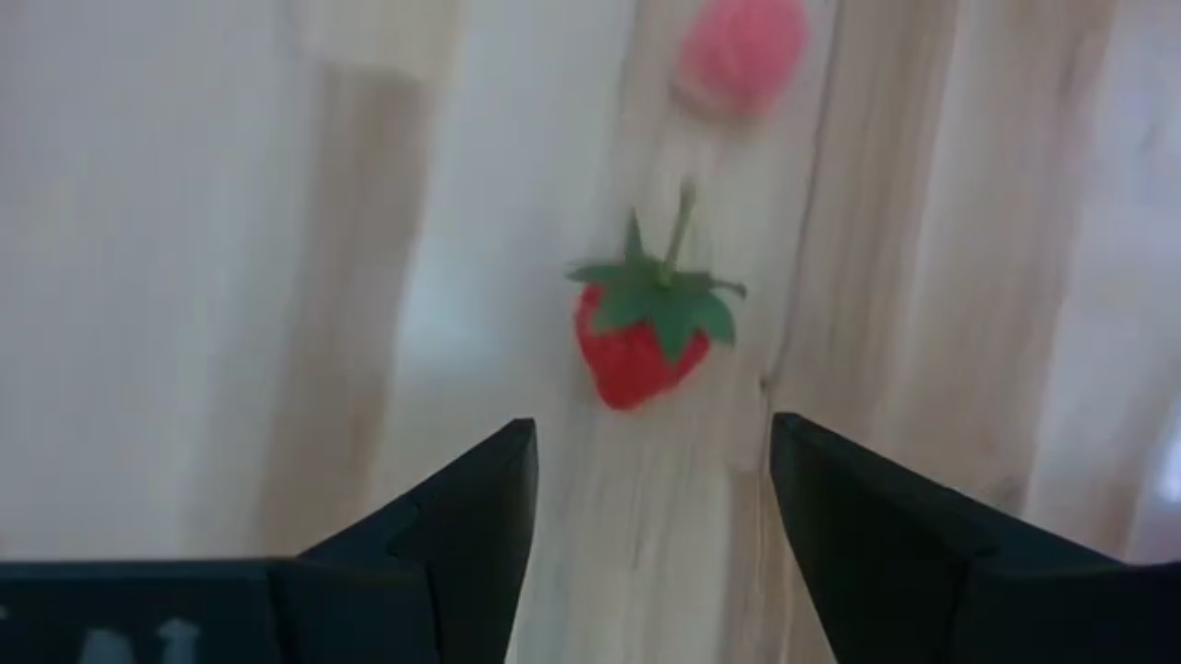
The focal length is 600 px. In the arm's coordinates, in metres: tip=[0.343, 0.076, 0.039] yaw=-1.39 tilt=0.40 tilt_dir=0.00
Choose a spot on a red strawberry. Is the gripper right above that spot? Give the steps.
Red strawberry: pixel (639, 342)
Spot straight below the gripper: (624, 420)
Error right in the image ≈ 0.001 m
Error up in the image ≈ 0.019 m
Image right, in the arm's axes = (cos(yaw), sin(yaw)) = (cos(-1.39), sin(-1.39)) = (0.180, -0.984)
Image up, in the arm's axes = (-sin(yaw), cos(yaw)) = (0.984, 0.180)
Move = error right × image right + error up × image up = 0.001 × (0.180, -0.984) + 0.019 × (0.984, 0.180) = (0.019, 0.002) m
Target = tip + move = (0.343, 0.076) + (0.019, 0.002) = (0.362, 0.078) m
Length of the move = √(0.019² + 0.002²) = 0.019 m
Lined up (within 0.02 m)? 0.019 < 0.02, so yes
